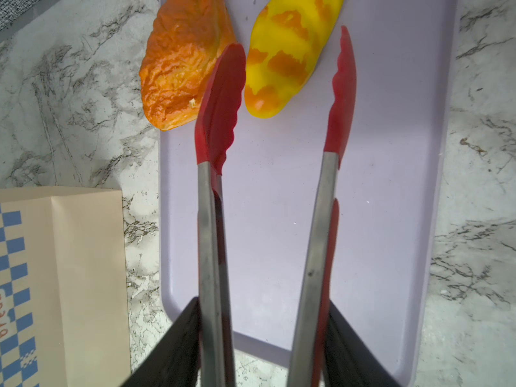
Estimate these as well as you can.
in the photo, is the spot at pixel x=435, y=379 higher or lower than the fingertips lower
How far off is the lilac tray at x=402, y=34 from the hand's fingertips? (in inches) about 8.4 in
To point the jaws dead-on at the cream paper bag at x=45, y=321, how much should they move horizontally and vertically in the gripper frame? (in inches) left by 9.0 in / down by 5.2 in
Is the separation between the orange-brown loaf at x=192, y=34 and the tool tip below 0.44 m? yep
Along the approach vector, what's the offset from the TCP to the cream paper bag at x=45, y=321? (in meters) about 0.080 m
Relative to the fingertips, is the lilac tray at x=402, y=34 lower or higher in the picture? higher
